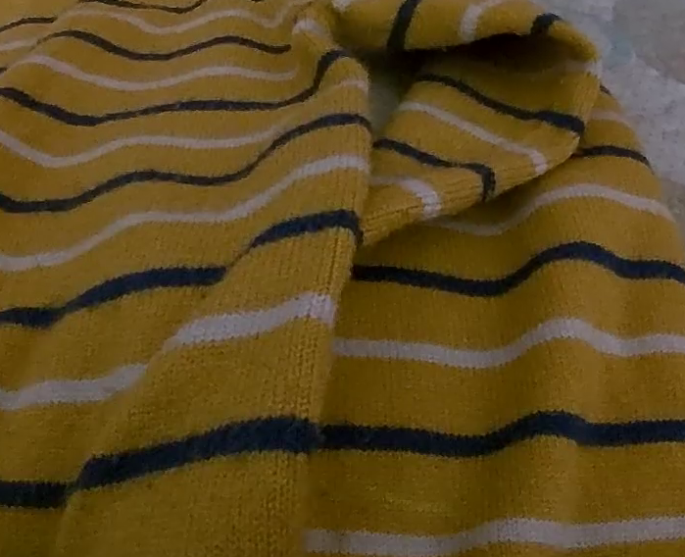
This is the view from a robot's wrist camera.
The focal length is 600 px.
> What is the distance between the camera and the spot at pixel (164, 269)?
roughly 12.2 centimeters
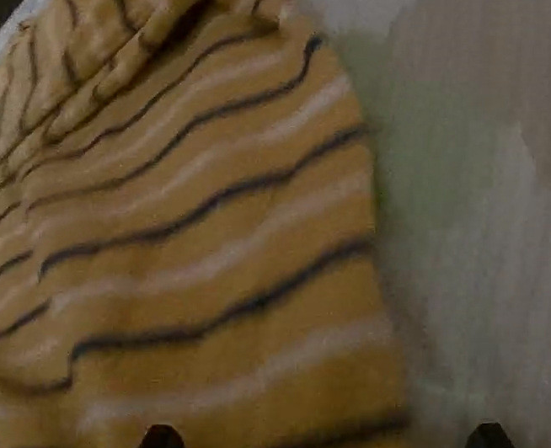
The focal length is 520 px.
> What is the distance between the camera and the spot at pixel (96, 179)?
roughly 21.3 centimeters
